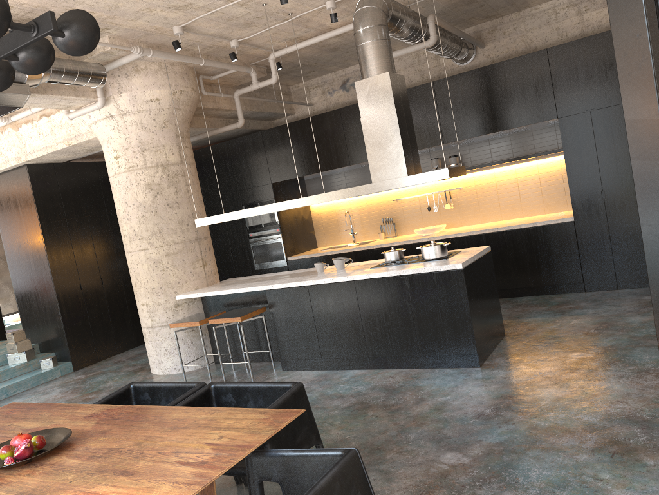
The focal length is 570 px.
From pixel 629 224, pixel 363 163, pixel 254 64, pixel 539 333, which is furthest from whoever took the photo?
pixel 363 163

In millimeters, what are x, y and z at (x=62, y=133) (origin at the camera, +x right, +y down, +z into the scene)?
(-3425, -1463, 7309)

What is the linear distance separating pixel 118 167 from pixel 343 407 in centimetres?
407

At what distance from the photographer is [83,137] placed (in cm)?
712

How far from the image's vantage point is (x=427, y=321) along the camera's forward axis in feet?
17.2

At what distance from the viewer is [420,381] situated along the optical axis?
5.01 m

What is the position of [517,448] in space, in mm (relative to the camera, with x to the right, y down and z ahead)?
(1144, 1223, 3481)

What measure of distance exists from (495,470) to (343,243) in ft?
22.2

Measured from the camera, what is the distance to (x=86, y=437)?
9.35 ft

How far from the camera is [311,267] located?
9.05 meters

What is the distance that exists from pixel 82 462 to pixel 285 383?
1099mm

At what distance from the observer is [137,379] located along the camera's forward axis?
7.05m

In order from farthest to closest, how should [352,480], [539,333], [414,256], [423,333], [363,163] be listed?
1. [363,163]
2. [414,256]
3. [539,333]
4. [423,333]
5. [352,480]

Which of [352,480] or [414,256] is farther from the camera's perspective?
[414,256]

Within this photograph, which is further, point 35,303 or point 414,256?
point 35,303

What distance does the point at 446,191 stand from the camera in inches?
347

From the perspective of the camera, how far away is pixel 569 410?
152 inches

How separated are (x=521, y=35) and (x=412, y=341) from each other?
5004 mm

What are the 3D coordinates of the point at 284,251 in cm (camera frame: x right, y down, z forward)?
(-73, 7, 926)

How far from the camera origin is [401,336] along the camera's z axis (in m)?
5.38

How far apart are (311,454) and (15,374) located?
7.06m

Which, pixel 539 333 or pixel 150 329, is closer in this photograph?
pixel 539 333

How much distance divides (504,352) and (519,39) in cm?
478
